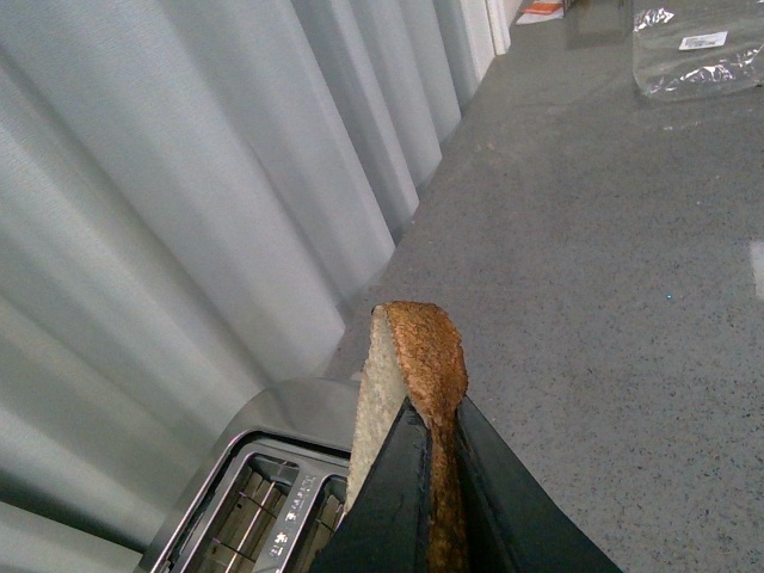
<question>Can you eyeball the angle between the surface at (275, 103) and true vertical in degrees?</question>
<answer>Approx. 5 deg</answer>
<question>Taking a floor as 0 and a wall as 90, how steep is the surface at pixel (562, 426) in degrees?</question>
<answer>Approx. 0 deg</answer>
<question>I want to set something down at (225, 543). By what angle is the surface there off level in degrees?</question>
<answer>Approx. 10 deg</answer>
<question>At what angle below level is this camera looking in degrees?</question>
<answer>Approx. 39 deg</answer>
